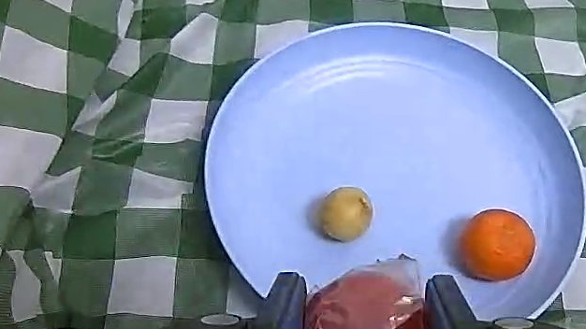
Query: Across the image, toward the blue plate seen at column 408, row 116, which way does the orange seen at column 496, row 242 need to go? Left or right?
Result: left
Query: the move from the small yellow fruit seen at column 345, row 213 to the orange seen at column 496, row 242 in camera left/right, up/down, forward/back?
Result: 73mm right; 14mm down; 3mm back
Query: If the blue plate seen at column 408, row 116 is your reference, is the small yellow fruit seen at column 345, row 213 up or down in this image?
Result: down
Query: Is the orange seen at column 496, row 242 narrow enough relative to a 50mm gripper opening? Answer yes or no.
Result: yes
